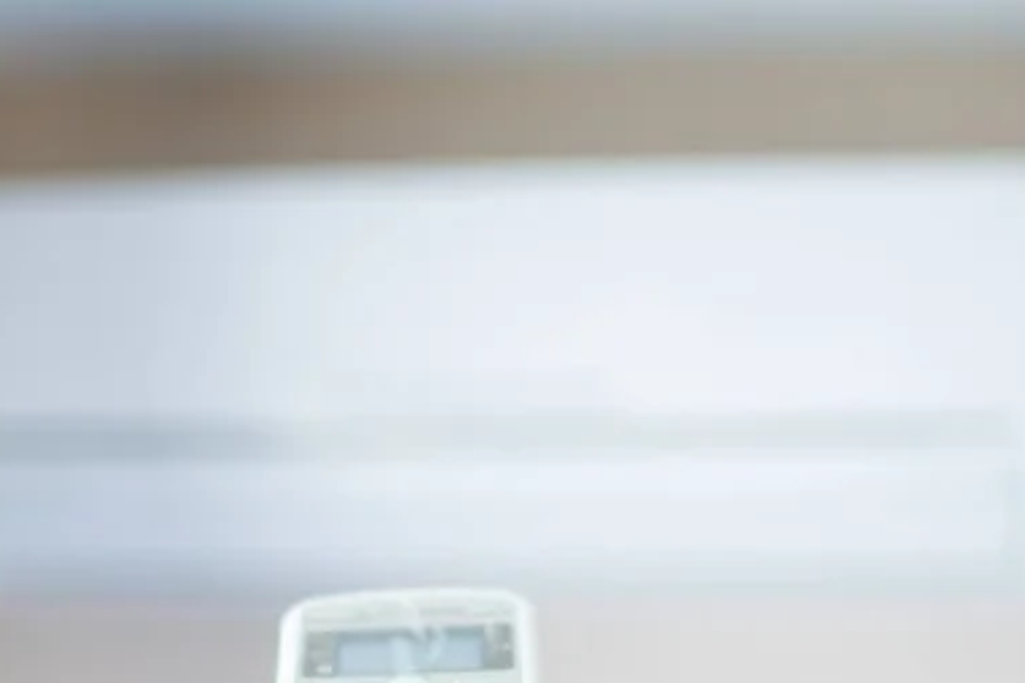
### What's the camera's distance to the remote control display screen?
628 millimeters

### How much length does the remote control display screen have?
36 millimeters

